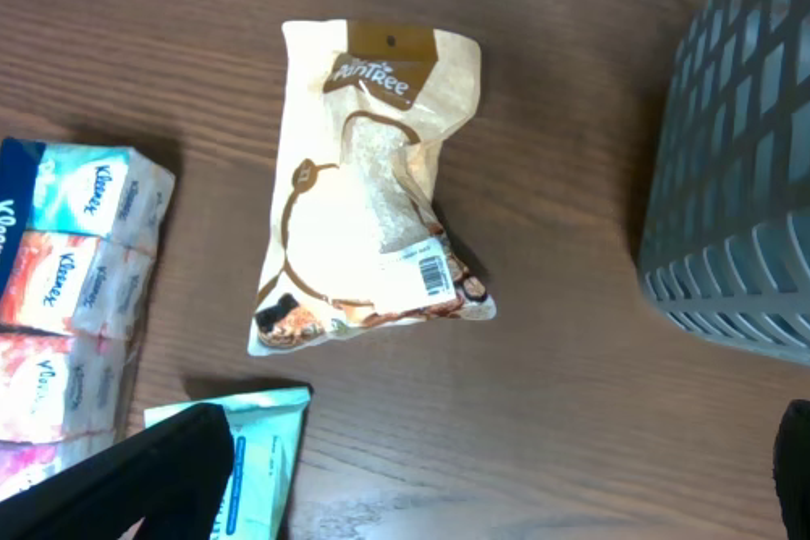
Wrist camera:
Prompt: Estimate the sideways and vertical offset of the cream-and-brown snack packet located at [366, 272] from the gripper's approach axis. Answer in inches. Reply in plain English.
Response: The sideways and vertical offset from the gripper's axis to the cream-and-brown snack packet located at [366, 272] is 2.7 inches to the left and 3.2 inches down.

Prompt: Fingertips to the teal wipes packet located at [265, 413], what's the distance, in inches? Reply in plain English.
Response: The teal wipes packet located at [265, 413] is located 10.1 inches from the end effector's fingertips.

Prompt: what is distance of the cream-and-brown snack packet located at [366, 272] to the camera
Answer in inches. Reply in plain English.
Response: The estimated depth of the cream-and-brown snack packet located at [366, 272] from the camera is 12.7 inches.

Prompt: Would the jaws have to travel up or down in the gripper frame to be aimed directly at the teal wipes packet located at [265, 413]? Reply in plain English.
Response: For pointing at the teal wipes packet located at [265, 413], the required vertical shift in the gripper frame is down.

